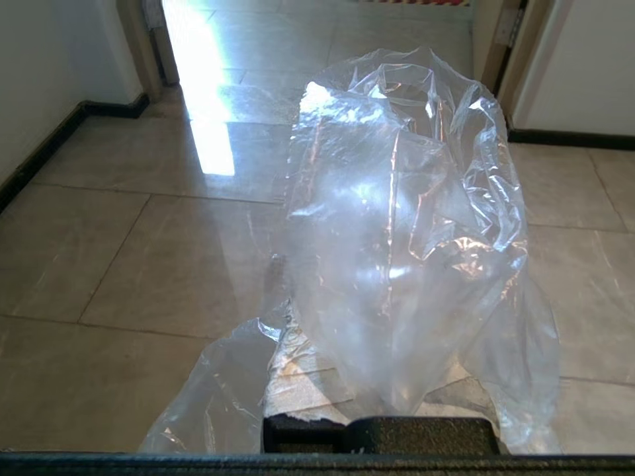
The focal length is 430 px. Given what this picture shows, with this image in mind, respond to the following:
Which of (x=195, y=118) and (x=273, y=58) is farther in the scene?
(x=273, y=58)

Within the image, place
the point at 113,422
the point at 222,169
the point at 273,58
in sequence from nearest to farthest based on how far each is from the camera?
the point at 113,422
the point at 222,169
the point at 273,58

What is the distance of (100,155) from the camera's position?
1.281 metres

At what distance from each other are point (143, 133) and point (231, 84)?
15.85 inches

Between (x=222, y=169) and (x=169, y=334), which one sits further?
(x=222, y=169)

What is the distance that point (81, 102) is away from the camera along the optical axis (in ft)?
4.576

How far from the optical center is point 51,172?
122.4 centimetres

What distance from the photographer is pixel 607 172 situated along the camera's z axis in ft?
4.044

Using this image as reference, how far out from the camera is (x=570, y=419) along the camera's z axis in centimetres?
75.4

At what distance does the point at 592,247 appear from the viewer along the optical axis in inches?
40.68

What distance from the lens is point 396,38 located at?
188.9 cm

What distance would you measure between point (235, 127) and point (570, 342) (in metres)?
1.087

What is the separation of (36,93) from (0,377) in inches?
31.81

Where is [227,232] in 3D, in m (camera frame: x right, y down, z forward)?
(-0.224, -0.013, 1.060)

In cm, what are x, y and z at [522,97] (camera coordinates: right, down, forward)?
(59.2, -40.8, 124.6)

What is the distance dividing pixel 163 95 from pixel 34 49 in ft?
1.373

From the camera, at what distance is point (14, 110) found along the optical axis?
113.8 centimetres
